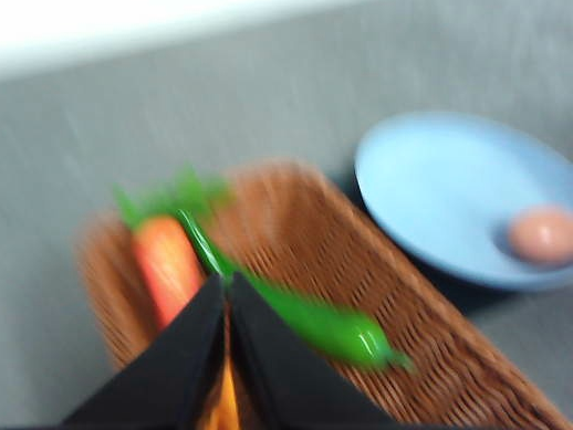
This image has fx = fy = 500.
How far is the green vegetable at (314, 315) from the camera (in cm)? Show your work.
Physical size ≈ 16.0 cm
Edge pixels: (193, 244), (399, 365)
Apparent size = sqrt((399 - 193)^2 + (365 - 244)^2) = 239 px
Distance from the camera = focal length * physical size / apparent size = 500 * 16.0 / 239 = 33.5 cm
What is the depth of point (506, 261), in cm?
42.2
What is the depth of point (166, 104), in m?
0.654
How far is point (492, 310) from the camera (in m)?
0.392
